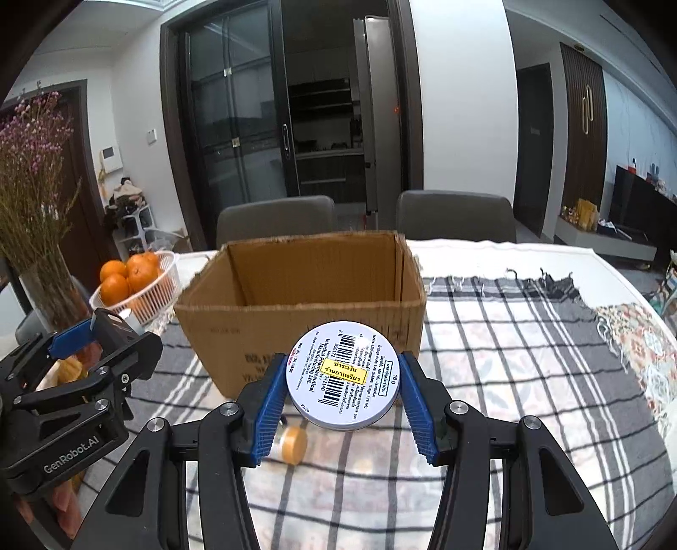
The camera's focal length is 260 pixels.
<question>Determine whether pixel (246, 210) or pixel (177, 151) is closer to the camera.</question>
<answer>pixel (246, 210)</answer>
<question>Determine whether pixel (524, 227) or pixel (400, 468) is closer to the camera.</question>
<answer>pixel (400, 468)</answer>
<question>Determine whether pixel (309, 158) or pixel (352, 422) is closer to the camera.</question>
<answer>pixel (352, 422)</answer>
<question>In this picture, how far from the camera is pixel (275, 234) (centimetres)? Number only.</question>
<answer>69.5</answer>
